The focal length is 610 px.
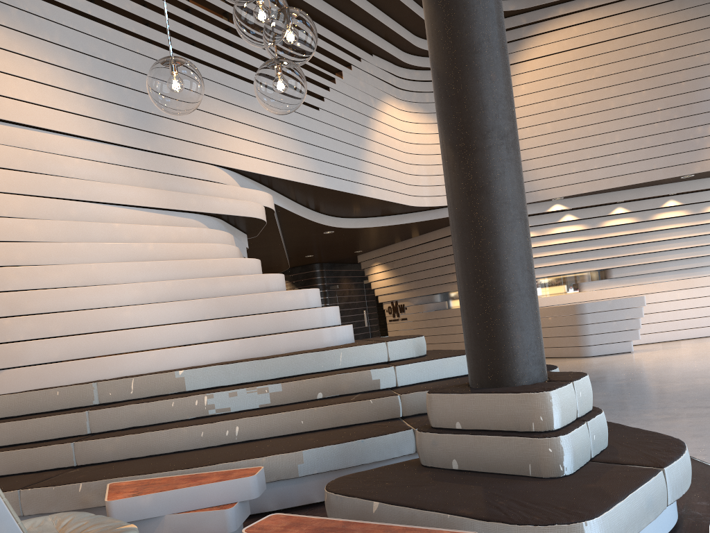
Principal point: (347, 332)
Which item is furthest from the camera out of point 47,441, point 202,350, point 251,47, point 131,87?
point 251,47

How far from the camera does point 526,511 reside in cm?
220

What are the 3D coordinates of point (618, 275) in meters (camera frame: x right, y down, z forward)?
(4.90, -1.04, 11.08)

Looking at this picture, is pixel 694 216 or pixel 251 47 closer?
pixel 251 47

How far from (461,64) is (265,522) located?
7.23 ft

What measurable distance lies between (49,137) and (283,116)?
10.6 ft

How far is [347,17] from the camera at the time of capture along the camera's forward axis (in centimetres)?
865

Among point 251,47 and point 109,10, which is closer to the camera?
point 109,10

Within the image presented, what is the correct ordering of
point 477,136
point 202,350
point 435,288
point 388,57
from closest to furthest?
point 477,136 < point 202,350 < point 388,57 < point 435,288

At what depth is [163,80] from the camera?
1.77 metres

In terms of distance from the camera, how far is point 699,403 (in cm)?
536

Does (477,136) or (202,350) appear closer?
(477,136)

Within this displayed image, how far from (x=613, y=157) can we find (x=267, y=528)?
9546 millimetres

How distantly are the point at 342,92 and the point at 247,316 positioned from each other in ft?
16.2

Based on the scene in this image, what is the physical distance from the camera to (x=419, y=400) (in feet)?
14.3

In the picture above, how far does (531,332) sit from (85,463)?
2.98 metres

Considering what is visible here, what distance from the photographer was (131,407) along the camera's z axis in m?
4.24

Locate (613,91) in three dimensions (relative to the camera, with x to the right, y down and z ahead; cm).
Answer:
(427, -388, 983)

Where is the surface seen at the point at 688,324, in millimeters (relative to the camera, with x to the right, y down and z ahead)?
(6153, -149, 11032)

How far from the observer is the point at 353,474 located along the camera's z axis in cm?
304

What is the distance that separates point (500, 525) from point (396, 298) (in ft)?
40.5

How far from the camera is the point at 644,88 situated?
9685 millimetres

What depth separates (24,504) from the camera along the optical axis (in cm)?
361
